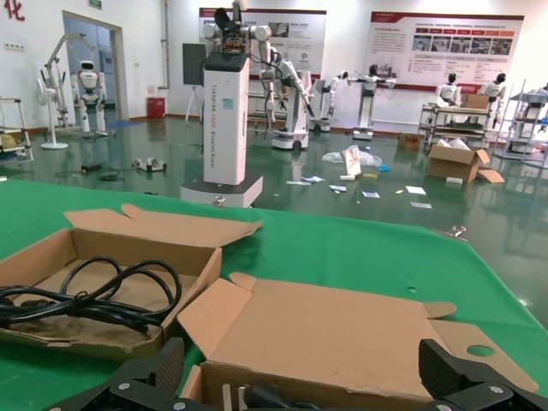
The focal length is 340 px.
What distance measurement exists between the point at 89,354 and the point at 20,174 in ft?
14.28

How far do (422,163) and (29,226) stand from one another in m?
5.38

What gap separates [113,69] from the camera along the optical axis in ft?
20.79

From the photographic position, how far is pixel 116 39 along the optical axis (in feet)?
20.17

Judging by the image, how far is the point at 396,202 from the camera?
345.7cm

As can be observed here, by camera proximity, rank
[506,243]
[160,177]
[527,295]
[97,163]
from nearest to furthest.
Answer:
[527,295] < [506,243] < [160,177] < [97,163]

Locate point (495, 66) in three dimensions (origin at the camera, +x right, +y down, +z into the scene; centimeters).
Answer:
(386.9, -249.1, 584.5)

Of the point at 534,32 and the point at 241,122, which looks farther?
the point at 534,32

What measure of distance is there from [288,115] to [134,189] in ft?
9.37

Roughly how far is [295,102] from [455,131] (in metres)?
2.57

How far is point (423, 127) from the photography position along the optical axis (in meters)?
5.70

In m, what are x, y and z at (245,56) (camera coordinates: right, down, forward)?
(-0.231, -1.146, 2.528)

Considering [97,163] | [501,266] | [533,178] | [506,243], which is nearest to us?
[501,266]

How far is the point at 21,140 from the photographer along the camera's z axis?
4.33 metres

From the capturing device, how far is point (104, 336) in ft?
1.24

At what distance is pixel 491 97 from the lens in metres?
5.19

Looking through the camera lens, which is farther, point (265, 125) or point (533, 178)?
point (265, 125)

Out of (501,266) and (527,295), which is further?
(501,266)

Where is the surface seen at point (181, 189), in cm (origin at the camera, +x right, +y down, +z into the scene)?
(-72.0, -13.7, 257.6)

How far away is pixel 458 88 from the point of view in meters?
5.42

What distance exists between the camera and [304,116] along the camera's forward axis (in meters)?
5.45

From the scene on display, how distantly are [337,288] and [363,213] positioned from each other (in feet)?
8.77

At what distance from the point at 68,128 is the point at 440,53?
6.67m
